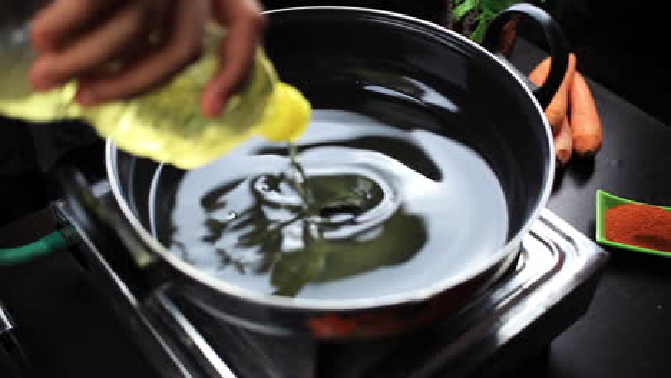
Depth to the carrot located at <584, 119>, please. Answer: 86.3 centimetres
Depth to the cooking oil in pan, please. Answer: 68.0 centimetres
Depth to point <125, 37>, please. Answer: 52.0 centimetres
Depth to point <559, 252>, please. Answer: 68.1 centimetres
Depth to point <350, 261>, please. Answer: 65.2 centimetres
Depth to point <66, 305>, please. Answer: 77.0 centimetres
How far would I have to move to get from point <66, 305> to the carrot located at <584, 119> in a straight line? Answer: 45.2 centimetres
